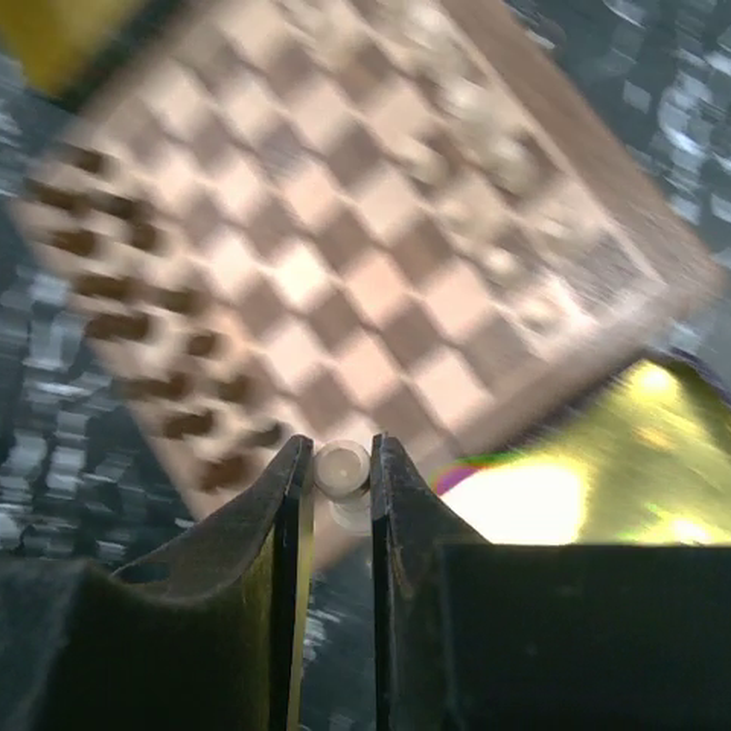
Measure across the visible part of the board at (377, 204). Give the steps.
Physical size ≈ 28.6 cm
Opposite edges: (119, 378), (564, 79)
Size in the image = √((564 - 119)² + (378 - 79)²) = 536 px
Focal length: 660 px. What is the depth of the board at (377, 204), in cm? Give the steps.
Distance = focal length × physical size / size in the image = 660 × 28.6 / 536 = 35.2 cm
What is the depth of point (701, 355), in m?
0.310
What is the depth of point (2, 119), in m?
0.441
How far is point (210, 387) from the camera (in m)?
0.365
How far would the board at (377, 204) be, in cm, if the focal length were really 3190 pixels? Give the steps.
Distance = focal length × physical size / size in the image = 3190 × 28.6 / 536 = 170.2 cm
